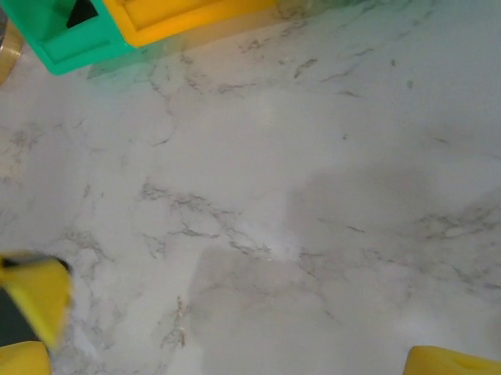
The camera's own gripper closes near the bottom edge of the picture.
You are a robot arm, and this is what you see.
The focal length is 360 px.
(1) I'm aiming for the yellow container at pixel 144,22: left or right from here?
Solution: Left.
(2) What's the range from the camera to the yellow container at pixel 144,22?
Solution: Roughly 23.7 centimetres.
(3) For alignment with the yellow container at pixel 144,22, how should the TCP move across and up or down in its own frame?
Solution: 5.6 centimetres to the left / 9.4 centimetres up.
